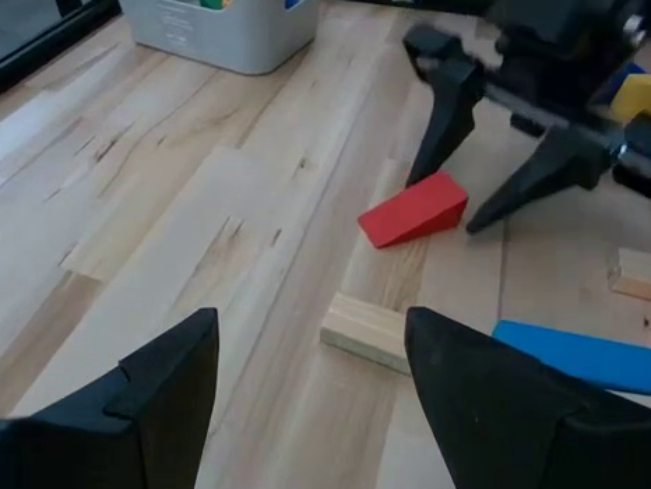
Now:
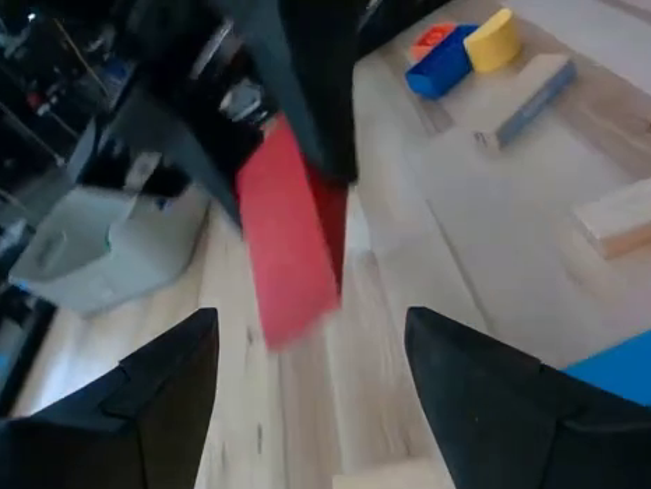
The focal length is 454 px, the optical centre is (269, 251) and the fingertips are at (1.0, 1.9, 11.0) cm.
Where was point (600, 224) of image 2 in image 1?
[628, 267]
